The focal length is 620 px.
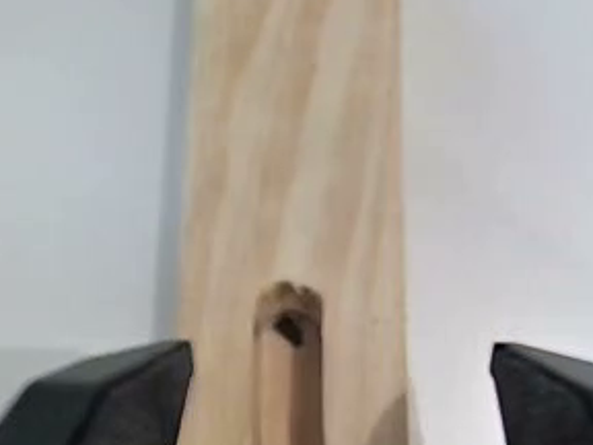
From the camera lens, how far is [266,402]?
0.335ft

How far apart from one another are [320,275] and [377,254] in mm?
11

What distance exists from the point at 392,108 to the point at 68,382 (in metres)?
0.074

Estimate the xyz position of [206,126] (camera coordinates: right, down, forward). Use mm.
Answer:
(-16, -17, 120)

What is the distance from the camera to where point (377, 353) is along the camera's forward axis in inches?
4.04

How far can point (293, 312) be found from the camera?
0.360ft

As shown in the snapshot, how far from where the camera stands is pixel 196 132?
0.120 meters

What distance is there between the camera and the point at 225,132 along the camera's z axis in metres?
0.119

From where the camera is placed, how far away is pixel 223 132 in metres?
0.119

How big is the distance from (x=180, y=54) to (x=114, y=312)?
5.7 centimetres

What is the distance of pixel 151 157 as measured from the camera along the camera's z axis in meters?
0.132

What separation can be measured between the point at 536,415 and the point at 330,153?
58mm

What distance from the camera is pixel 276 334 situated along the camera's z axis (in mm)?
108

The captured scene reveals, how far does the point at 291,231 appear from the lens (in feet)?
0.364

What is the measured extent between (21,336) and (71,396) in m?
0.053

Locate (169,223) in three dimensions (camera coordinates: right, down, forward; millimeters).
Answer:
(-25, 1, 128)

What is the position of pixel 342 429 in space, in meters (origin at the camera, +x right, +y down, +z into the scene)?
(0.008, 0.033, 0.097)
